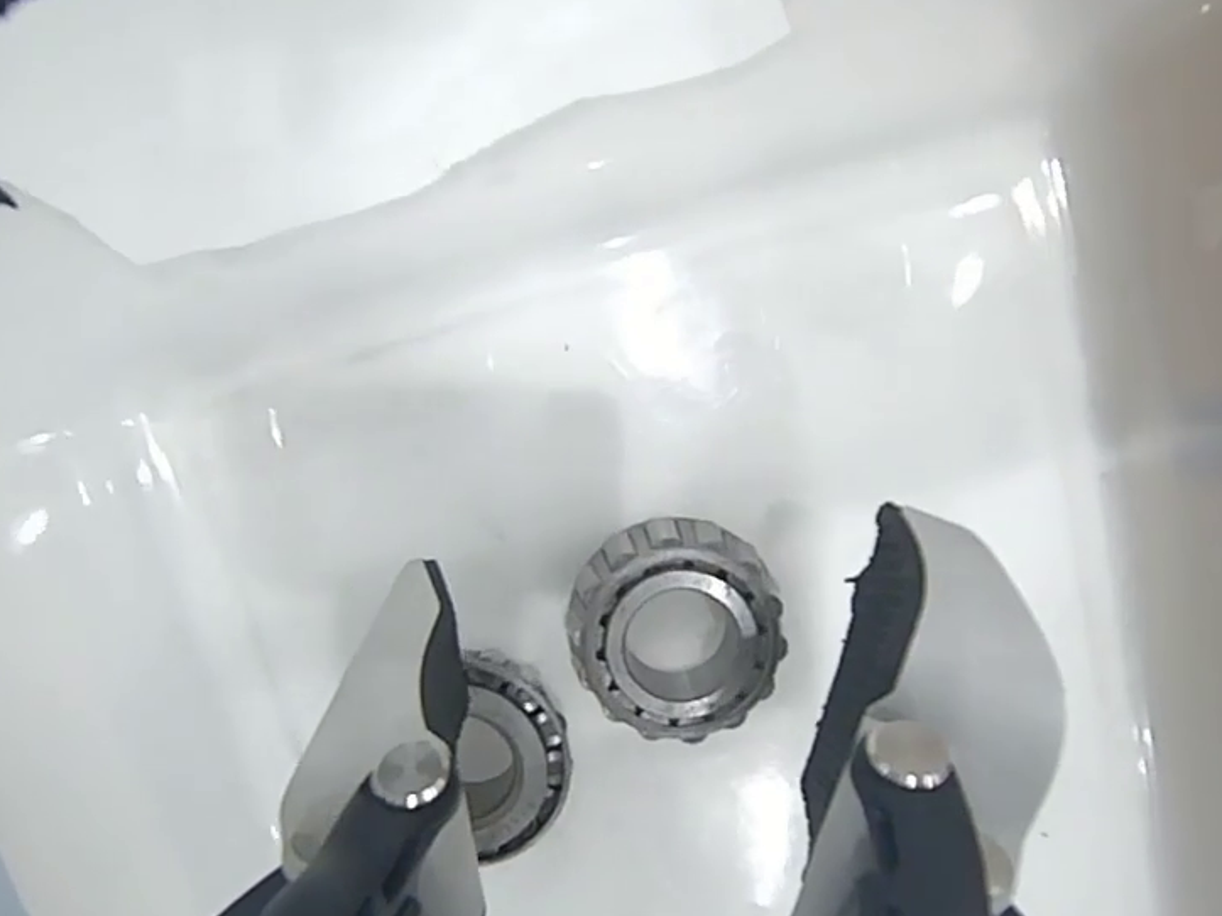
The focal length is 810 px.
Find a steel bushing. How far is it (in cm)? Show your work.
Position in the image: (673, 617)
Edges: (635, 527), (716, 729)
Span in the image = sqrt((716 - 635)^2 + (729 - 527)^2) = 218 px
Actual span: about 3.7 cm
Depth = focal length * actual span / span in the image = 810 * 3.7 / 218 = 13.7 cm
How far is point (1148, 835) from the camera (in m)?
0.160
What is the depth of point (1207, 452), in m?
0.128
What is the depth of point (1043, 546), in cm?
14.9
